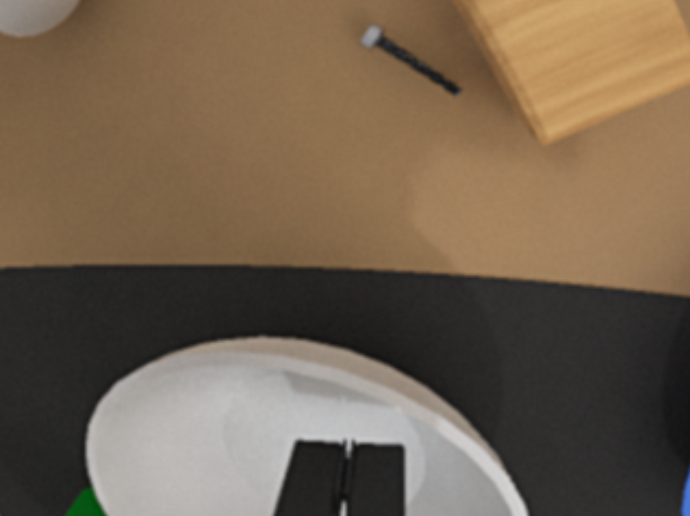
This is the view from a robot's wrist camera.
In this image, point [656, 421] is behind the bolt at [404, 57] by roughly 2.1 cm.
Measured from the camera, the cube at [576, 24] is 6.5 cm away.
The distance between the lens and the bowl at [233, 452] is 14.8 cm.
